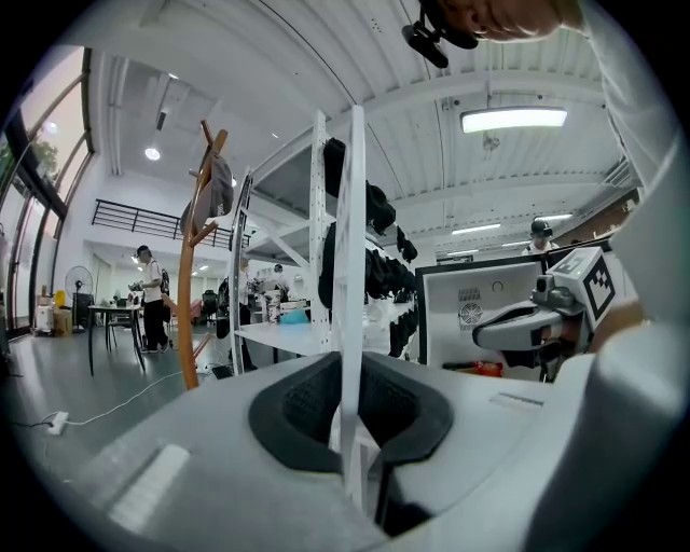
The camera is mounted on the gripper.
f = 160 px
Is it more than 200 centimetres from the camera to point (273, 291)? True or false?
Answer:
false
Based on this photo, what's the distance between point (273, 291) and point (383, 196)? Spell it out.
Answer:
eighty-one centimetres
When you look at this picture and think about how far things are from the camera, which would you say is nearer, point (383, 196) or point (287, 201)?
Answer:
point (383, 196)
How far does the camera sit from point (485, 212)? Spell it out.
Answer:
three hundred five centimetres
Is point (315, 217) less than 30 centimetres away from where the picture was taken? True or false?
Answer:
false
